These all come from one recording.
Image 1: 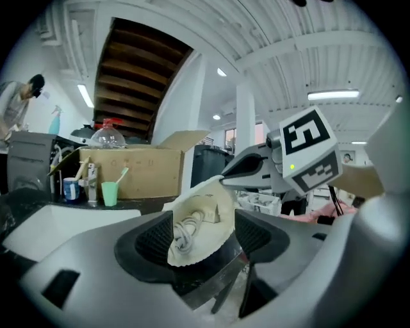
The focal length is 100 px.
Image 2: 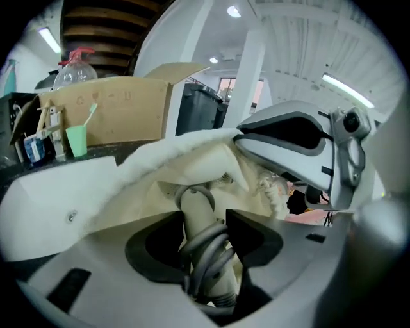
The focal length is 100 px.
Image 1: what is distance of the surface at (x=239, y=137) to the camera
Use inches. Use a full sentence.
From the lens, the surface at (x=239, y=137) is about 54.3 inches away.
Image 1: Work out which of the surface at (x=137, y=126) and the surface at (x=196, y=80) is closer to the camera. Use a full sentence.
From the camera's viewpoint, the closer of the surface at (x=137, y=126) and the surface at (x=196, y=80) is the surface at (x=196, y=80).
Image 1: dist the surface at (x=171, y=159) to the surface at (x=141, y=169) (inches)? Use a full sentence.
A string stretched from the surface at (x=171, y=159) to the surface at (x=141, y=169) would measure 6.6 inches.
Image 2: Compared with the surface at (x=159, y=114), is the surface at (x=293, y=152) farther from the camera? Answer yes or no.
No.
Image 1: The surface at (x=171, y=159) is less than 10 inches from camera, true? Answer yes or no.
No.
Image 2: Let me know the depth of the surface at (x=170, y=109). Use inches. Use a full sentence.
Seen from the camera, the surface at (x=170, y=109) lies at a depth of 25.5 inches.
